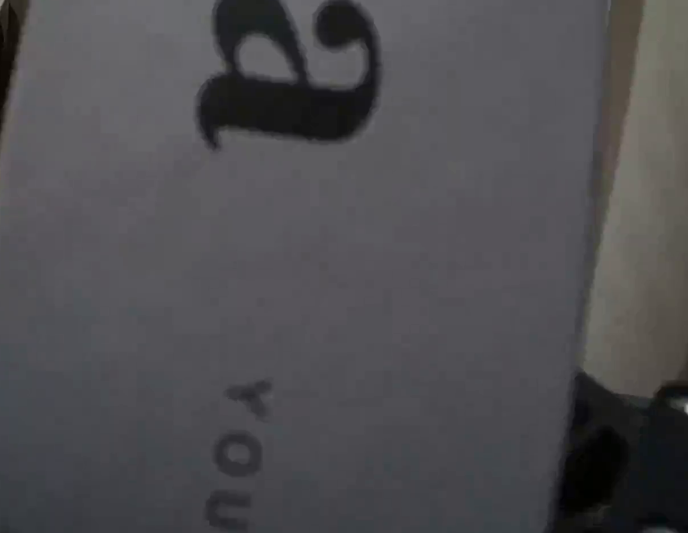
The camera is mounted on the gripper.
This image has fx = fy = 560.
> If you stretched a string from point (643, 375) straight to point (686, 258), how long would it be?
Somewhere around 327 millimeters.
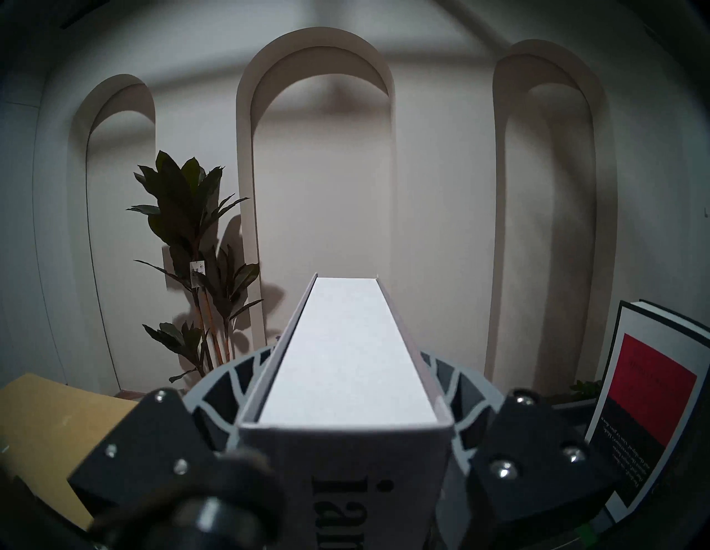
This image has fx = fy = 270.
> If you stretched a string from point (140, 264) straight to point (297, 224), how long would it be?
Somewhere around 1101 millimeters.
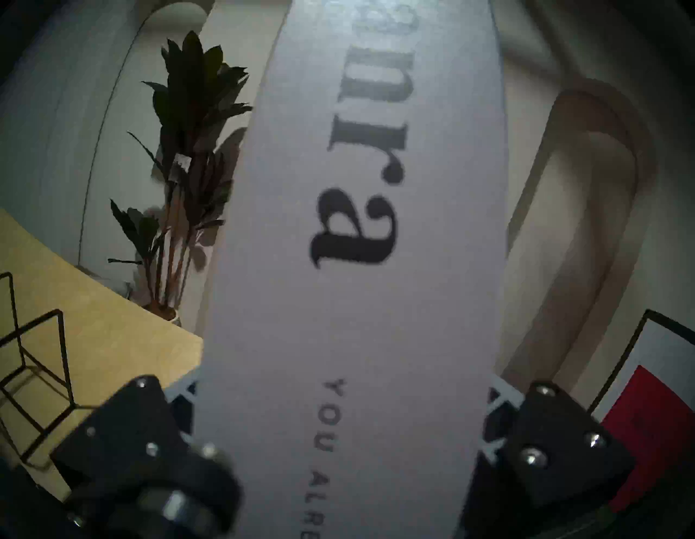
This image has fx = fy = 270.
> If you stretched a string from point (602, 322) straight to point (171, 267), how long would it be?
Somewhere around 2287 millimeters.
